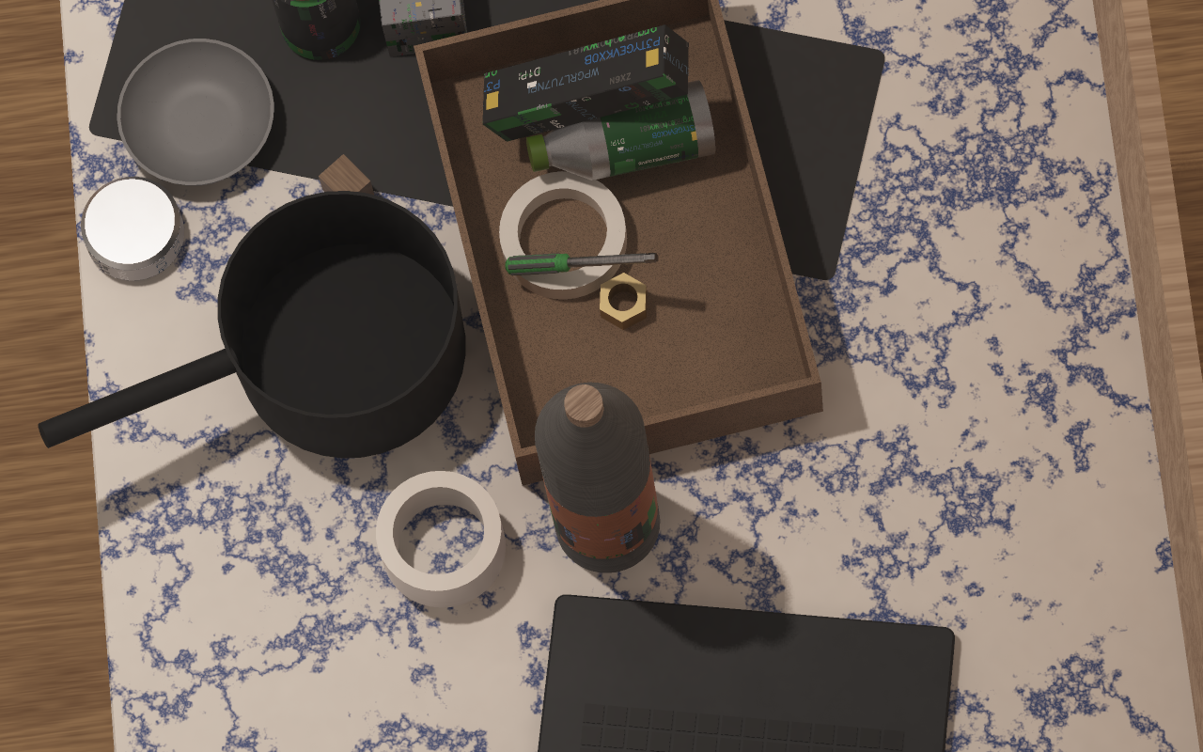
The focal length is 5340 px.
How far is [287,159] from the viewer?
15.032 feet

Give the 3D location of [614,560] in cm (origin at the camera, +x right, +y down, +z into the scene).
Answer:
(1.0, 15.3, 441.3)

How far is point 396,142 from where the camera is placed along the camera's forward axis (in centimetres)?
458.1

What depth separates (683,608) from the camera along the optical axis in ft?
14.490

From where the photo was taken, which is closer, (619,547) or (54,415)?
(619,547)

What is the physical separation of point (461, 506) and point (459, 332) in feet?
0.483

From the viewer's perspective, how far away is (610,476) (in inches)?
166.13

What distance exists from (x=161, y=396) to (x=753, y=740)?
22.15 inches

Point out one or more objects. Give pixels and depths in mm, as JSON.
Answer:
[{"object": "nut", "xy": [618, 287], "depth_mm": 4507}, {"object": "bowl", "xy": [195, 112], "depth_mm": 4597}]

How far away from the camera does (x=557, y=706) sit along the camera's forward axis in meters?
4.396

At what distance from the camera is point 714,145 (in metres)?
4.505

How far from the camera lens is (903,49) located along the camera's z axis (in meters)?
4.581

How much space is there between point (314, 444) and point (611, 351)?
0.263m

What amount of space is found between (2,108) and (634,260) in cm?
138.6

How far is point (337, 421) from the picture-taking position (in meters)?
4.391

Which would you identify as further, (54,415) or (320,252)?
(54,415)

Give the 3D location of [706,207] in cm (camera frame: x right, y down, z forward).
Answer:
(8.9, -14.4, 454.0)
